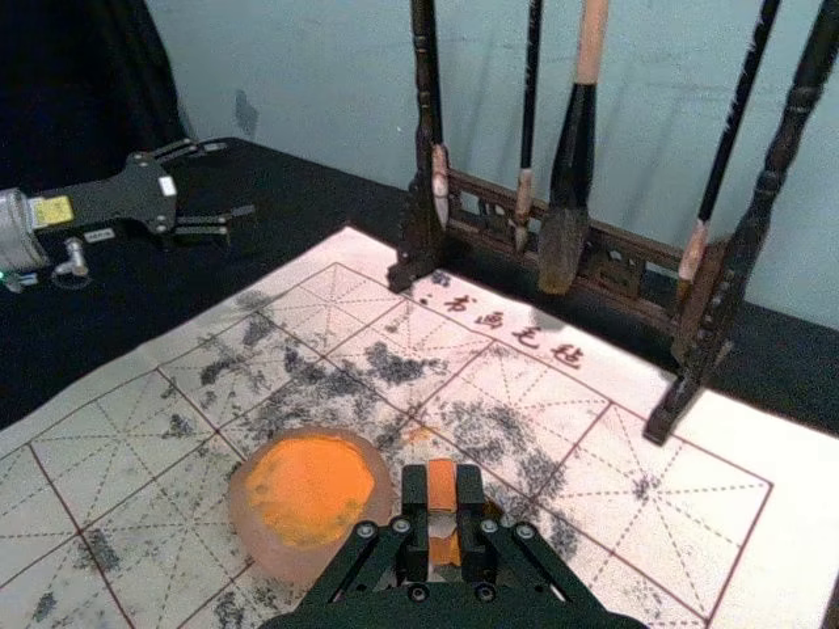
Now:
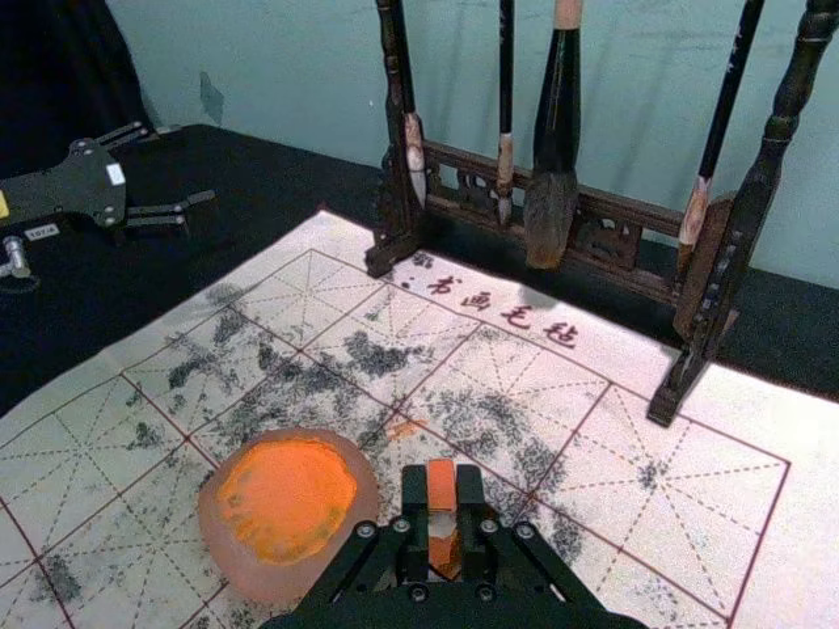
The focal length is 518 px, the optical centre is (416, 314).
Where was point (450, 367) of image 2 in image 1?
[463, 380]
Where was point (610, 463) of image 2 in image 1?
[607, 474]
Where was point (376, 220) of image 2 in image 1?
[400, 240]
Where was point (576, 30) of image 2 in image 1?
[593, 85]
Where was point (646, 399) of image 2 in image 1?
[643, 418]
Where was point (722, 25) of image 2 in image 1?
[726, 80]
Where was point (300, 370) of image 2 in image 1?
[323, 374]
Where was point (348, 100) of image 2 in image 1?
[377, 124]
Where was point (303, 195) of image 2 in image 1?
[330, 212]
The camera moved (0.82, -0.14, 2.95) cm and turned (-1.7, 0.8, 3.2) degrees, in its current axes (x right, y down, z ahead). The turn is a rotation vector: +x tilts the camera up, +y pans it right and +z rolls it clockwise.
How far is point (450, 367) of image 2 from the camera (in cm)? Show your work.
Match in image 1: (463, 380)
Lens distortion: small
With the camera's turn undone = (463, 380) rotated by (1.7, -0.8, -3.2) degrees = (459, 362)
Disparity in x = 459 - 450 = 9 px, too small to triangulate
Depth by eye ~ 35.5 cm
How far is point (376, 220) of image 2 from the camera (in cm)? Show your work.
Match in image 1: (400, 240)
Lens distortion: small
With the camera's turn undone = (400, 240) rotated by (1.7, -0.8, -3.2) degrees = (388, 225)
Disparity in x = 388 - 376 = 12 px
Pixels from centre = 388 - 416 = -28 px
Depth = (focal length * move right - pixels from centre * move ahead) / disparity = (518 * 0.82 - (-28) * 2.95) / 12 = (424.76 - (-82.6)) / 12 = 507.36 / 12 = 42.3 cm
